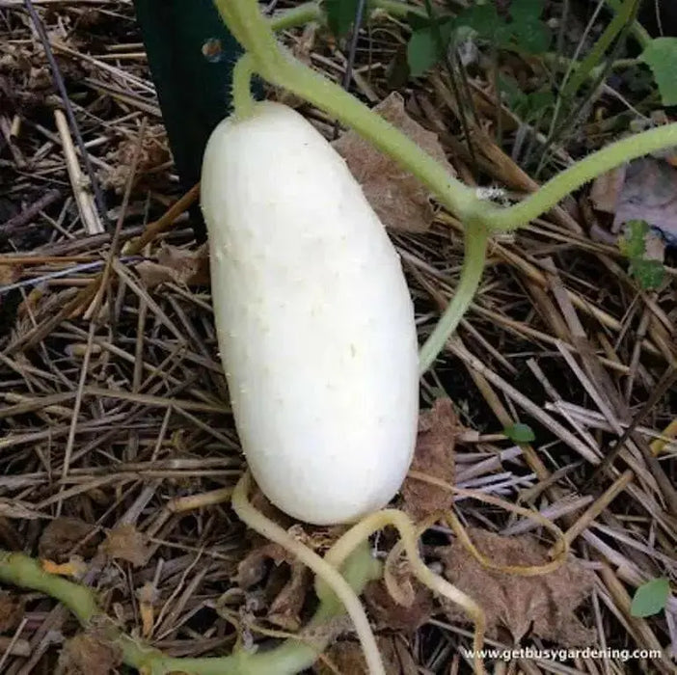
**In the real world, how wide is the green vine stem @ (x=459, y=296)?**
0.7 centimetres

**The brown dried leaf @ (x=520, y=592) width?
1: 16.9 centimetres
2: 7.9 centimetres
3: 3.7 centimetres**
3

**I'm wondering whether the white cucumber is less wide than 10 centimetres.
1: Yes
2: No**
1

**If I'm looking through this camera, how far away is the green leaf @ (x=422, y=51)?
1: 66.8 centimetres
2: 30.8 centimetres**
1

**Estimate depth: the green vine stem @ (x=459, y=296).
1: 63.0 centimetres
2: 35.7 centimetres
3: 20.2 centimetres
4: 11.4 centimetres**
1

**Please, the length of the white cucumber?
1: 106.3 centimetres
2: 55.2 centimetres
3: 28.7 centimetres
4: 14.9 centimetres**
4

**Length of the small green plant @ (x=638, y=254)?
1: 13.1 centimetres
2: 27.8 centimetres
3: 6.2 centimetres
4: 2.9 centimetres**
4

